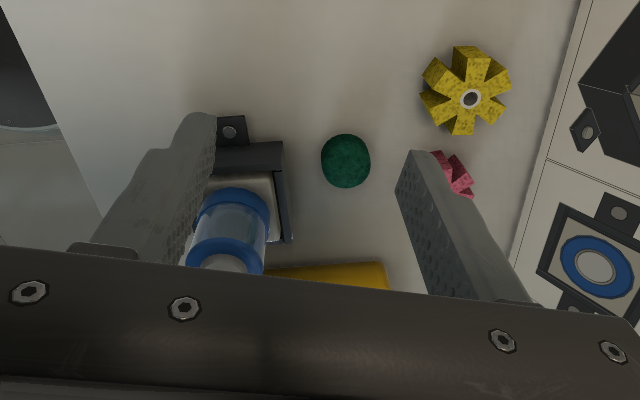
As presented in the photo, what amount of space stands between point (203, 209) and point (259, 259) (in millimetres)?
54

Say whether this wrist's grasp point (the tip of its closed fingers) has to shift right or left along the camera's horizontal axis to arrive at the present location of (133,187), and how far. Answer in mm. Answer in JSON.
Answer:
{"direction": "left", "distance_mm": 43}

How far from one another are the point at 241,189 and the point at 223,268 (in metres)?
0.061

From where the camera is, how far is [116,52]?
255 mm

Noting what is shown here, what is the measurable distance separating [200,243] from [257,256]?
0.109 ft

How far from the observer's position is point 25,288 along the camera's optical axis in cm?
5.5

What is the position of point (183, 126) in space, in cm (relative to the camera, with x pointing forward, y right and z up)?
(12.8, -4.4, 2.4)

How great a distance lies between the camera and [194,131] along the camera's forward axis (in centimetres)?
12.7

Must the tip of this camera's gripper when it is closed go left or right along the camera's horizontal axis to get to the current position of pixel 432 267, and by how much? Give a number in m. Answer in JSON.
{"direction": "right", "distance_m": 0.036}

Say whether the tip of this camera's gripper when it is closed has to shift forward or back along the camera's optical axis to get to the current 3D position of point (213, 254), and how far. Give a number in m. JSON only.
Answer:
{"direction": "forward", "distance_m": 0.079}

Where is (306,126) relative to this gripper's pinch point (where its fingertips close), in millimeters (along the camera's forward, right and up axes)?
(138, -7, 36)

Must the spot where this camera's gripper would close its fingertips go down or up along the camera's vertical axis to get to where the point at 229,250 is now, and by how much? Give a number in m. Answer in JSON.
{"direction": "down", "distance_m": 0.046}

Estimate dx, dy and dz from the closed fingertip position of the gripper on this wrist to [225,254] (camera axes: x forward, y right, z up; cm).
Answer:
(7.9, -5.1, -4.8)

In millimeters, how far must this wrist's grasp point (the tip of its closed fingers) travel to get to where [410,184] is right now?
38

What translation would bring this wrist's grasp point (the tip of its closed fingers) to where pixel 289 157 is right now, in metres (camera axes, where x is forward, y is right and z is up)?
(0.152, -0.020, 0.015)

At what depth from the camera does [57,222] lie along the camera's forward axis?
1.270 metres

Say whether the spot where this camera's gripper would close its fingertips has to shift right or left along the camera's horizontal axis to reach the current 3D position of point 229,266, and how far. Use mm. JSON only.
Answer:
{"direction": "left", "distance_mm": 49}

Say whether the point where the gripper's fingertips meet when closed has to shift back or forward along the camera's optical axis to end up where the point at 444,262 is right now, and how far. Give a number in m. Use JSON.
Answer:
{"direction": "back", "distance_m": 0.041}

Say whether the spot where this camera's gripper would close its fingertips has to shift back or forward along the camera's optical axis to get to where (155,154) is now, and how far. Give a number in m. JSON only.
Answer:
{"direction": "back", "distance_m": 0.040}

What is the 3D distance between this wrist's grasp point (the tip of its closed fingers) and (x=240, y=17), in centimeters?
14.1
